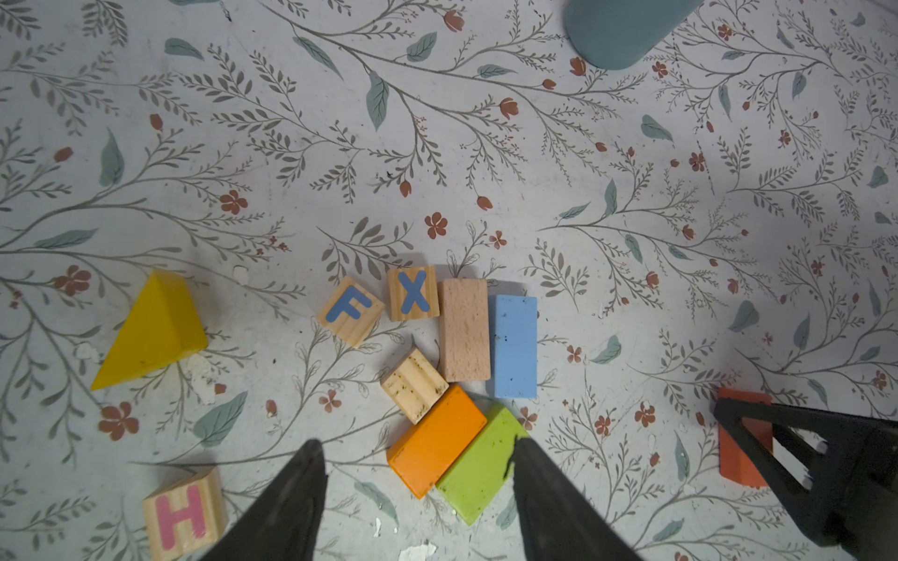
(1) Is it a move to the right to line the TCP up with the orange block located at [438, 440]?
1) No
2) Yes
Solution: 2
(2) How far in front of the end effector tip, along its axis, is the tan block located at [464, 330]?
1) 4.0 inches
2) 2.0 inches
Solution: 1
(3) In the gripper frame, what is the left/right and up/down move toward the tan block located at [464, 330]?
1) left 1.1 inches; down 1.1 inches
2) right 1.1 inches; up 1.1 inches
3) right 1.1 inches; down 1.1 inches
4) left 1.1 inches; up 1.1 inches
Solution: 3
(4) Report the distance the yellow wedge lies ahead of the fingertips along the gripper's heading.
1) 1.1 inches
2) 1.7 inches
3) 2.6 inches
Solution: 3
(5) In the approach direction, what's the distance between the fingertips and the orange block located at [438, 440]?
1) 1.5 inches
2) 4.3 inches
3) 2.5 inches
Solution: 3
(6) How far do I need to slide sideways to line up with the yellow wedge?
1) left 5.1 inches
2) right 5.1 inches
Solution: 1
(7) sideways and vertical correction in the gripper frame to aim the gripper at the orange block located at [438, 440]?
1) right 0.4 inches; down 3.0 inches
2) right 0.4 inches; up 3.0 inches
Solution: 1
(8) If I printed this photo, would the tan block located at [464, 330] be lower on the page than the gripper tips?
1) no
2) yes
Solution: 1
